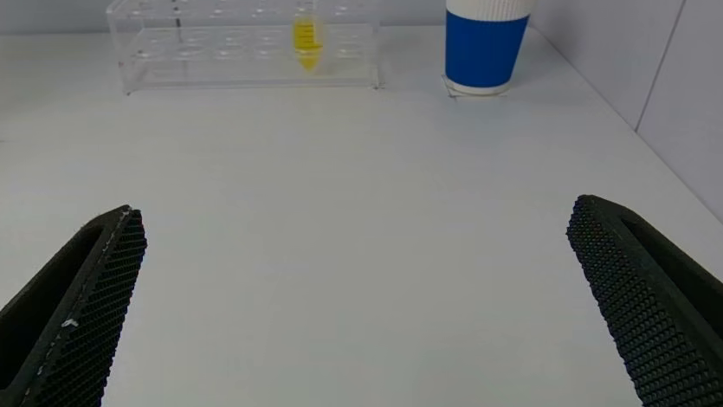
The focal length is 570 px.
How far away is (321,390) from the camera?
0.254 m

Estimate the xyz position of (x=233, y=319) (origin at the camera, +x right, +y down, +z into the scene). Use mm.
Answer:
(-67, 60, 287)

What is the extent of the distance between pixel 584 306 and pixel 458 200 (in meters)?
0.111

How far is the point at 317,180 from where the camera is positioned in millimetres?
399

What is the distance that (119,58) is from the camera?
1.645ft

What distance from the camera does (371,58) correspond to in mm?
549

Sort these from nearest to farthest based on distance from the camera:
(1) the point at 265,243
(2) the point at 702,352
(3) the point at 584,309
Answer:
(2) the point at 702,352 < (3) the point at 584,309 < (1) the point at 265,243

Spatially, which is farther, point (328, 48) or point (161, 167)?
point (328, 48)

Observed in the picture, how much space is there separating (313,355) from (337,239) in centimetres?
9.2

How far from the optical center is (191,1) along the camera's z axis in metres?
0.641

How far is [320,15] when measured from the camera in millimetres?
592

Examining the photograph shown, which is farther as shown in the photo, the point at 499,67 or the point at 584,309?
the point at 499,67

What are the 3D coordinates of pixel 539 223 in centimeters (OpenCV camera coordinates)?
(11.2, 1.3, 36.7)

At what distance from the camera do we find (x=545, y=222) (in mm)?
367

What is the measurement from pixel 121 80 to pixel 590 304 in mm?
431

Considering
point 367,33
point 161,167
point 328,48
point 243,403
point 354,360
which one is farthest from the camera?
point 367,33

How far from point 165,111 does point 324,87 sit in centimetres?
14.4

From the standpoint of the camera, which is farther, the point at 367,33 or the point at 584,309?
the point at 367,33

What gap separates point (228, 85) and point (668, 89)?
14.20 inches

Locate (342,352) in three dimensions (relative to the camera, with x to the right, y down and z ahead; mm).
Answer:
(-10, 73, 272)

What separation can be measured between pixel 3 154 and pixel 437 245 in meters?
0.337

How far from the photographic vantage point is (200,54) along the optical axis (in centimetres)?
52.6

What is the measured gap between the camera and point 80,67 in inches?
22.19
